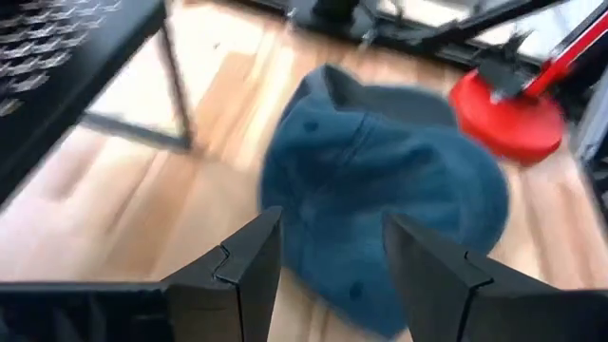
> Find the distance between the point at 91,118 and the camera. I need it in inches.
11.9 inches
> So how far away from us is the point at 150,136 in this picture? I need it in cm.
30.5 centimeters
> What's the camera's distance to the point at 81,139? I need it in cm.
28.9 centimeters
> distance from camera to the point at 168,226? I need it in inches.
10.3 inches
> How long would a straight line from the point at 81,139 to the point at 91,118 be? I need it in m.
0.026 meters
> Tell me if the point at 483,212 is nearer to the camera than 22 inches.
yep
